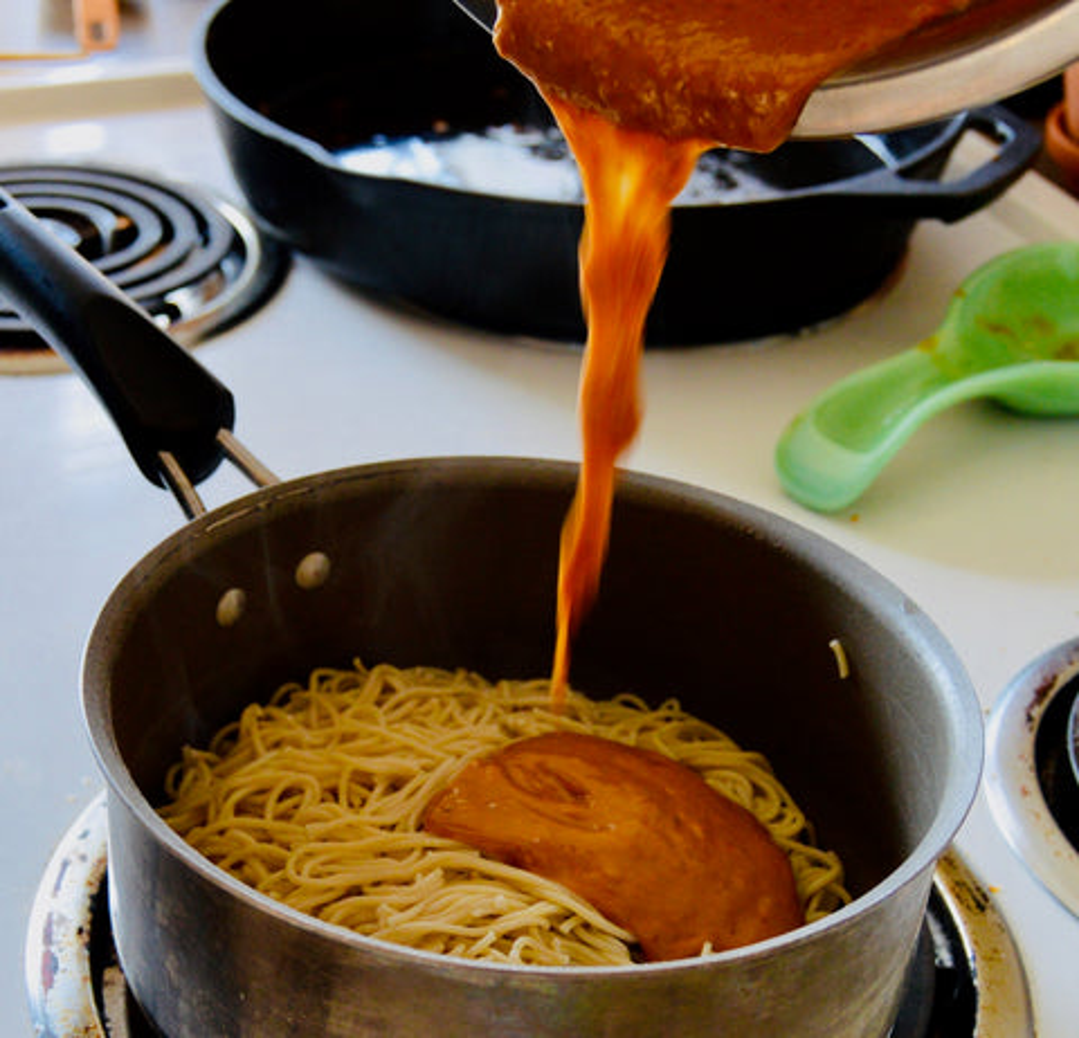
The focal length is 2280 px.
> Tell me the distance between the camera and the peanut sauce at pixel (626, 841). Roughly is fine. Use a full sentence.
From the viewpoint of this photo, the peanut sauce at pixel (626, 841) is 0.54 m away.
